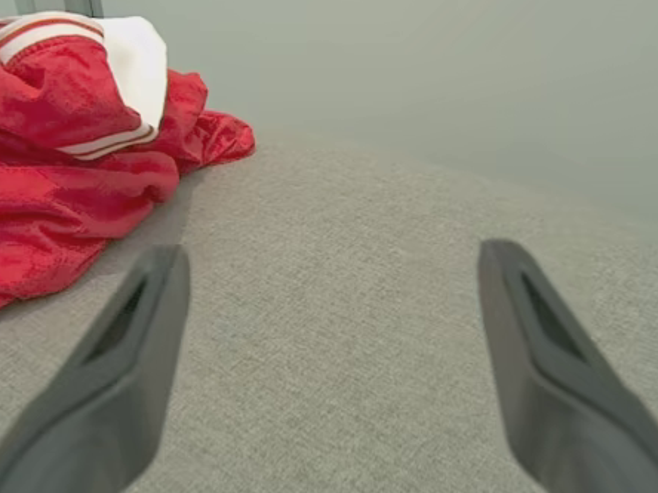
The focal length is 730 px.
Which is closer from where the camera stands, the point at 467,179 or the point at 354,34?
the point at 467,179

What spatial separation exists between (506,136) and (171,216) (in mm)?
458

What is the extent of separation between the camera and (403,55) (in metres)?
0.810

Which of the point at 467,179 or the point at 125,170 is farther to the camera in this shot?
the point at 467,179

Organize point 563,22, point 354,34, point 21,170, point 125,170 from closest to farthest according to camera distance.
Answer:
point 21,170 < point 125,170 < point 563,22 < point 354,34

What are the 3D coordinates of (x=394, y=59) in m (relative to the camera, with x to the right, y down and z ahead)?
(0.075, -0.210, 0.820)

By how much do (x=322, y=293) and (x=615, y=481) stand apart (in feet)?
0.903

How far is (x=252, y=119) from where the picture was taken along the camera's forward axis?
1009mm

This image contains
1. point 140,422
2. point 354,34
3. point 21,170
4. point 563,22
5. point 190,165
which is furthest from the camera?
point 354,34

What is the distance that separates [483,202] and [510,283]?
34.6 cm

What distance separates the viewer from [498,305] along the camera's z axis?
98 millimetres

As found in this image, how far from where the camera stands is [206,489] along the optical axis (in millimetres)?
254

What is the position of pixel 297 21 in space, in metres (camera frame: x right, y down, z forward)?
(-0.038, -0.276, 0.884)

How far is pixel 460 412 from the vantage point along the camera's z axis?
0.276m

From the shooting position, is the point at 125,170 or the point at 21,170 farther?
the point at 125,170

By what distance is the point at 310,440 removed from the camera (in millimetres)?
269

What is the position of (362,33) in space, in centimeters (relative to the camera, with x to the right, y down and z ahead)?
(3.9, -24.4, 83.0)

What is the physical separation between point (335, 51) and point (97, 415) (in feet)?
2.717

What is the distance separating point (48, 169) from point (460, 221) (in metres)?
0.220

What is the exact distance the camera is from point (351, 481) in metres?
0.251

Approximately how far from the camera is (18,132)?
1.147 ft

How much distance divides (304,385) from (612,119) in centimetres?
52.0

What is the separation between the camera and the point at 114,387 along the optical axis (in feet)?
0.268
